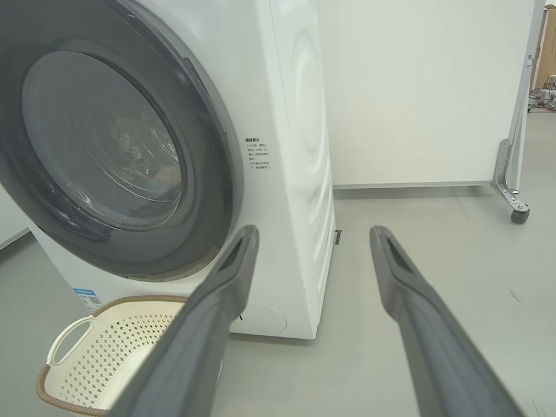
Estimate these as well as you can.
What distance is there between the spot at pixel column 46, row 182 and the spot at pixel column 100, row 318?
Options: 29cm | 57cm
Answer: 29cm
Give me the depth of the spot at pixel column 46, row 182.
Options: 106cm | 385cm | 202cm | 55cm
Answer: 55cm
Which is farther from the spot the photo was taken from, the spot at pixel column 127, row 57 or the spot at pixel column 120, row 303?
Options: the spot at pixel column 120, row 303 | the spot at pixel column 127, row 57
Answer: the spot at pixel column 120, row 303
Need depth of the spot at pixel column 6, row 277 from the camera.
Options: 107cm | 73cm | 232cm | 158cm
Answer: 107cm
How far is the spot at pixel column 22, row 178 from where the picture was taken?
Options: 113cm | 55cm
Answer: 55cm
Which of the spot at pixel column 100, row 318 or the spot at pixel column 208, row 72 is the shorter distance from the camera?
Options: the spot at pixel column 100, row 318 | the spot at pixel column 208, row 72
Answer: the spot at pixel column 208, row 72
